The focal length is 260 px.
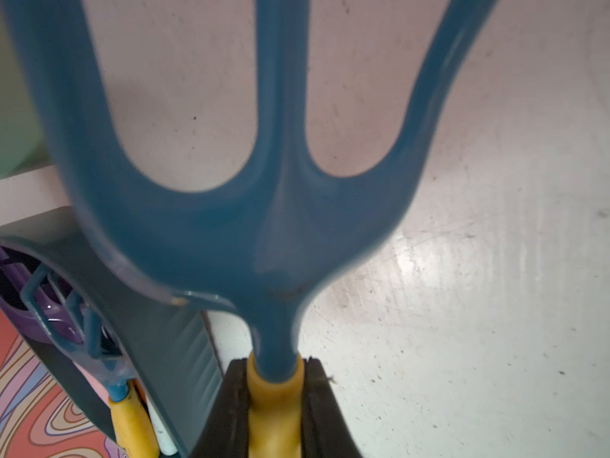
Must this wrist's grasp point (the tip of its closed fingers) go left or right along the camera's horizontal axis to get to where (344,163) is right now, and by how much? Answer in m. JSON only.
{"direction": "right", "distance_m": 0.025}

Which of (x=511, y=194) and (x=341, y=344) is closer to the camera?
(x=511, y=194)

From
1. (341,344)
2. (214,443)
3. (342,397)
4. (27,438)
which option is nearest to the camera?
(214,443)

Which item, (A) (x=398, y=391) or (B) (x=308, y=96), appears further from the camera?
(A) (x=398, y=391)

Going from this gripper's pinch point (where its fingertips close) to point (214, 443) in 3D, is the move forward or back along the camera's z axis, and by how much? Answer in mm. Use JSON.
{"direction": "back", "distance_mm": 43}

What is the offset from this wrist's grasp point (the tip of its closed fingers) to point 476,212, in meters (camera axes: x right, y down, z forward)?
(0.076, -0.057, 0.013)

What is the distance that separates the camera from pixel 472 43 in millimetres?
85

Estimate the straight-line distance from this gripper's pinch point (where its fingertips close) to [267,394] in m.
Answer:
0.02

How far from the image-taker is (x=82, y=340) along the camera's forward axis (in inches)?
6.44

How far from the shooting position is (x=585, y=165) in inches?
3.62

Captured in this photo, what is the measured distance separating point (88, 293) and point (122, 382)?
9.9 cm

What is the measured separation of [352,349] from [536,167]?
4.94 inches

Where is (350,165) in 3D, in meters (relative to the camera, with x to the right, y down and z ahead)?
(0.019, -0.026, 0.115)

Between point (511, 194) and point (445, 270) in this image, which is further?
point (445, 270)

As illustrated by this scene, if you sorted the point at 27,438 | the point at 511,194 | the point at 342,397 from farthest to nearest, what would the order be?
the point at 27,438, the point at 342,397, the point at 511,194

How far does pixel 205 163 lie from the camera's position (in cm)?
13.8

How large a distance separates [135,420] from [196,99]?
0.25m

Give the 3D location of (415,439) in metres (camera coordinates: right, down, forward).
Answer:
(0.075, 0.136, 0.186)

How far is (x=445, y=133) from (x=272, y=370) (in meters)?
0.10

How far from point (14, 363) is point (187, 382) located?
0.61 meters

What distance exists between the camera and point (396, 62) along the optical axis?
0.09 metres

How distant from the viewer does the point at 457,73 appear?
9.0 centimetres

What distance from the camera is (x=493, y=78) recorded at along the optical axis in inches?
3.48

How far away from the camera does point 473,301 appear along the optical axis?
0.413ft

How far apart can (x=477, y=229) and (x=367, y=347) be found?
91mm

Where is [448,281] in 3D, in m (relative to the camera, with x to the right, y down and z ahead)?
(0.065, 0.023, 0.125)

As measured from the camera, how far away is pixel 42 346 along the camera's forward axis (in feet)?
0.71
